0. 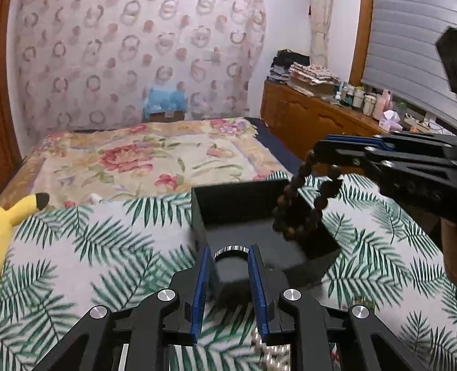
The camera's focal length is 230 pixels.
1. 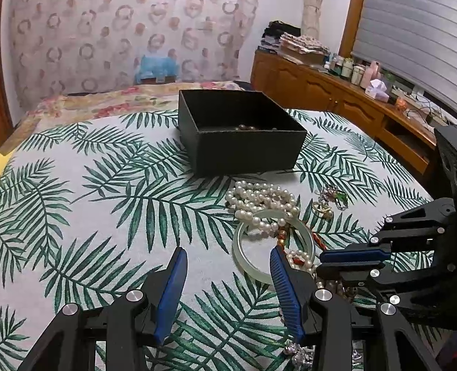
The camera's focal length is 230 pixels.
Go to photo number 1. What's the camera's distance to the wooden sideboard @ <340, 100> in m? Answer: Looks like 1.30 meters.
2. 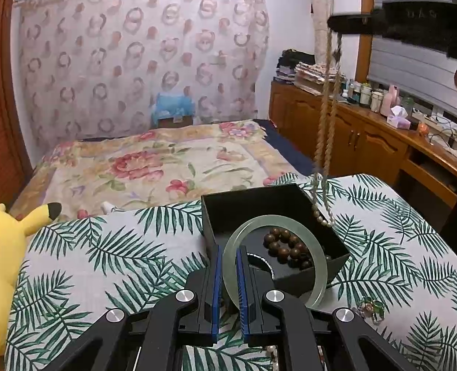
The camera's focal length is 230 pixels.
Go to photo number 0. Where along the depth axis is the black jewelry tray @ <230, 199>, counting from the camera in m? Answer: The black jewelry tray @ <230, 199> sits about 0.28 meters away.
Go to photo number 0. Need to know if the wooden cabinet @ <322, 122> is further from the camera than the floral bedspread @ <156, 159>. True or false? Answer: true
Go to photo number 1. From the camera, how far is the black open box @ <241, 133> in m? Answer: I'd estimate 0.22 meters.
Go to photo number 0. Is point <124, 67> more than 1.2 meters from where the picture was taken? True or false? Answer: true
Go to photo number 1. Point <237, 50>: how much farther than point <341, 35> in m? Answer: Roughly 0.44 meters farther from the camera.
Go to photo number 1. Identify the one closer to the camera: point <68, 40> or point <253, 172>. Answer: Closer: point <253, 172>
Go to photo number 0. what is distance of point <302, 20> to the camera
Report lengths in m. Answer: Point <302, 20> sits about 1.78 meters away.
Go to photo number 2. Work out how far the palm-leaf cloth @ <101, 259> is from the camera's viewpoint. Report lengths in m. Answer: I'd say 0.24 meters.
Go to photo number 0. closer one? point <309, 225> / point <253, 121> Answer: Point <309, 225>, it seems.
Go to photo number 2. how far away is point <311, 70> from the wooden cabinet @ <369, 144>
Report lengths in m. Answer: Straight line: 0.77 meters.
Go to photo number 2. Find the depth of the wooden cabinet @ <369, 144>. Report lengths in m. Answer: 1.20 meters or so.
